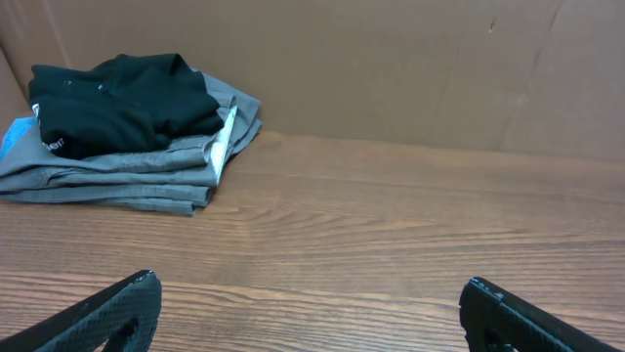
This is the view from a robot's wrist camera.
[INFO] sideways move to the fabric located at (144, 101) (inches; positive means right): -9
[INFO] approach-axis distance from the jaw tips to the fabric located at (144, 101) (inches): 14
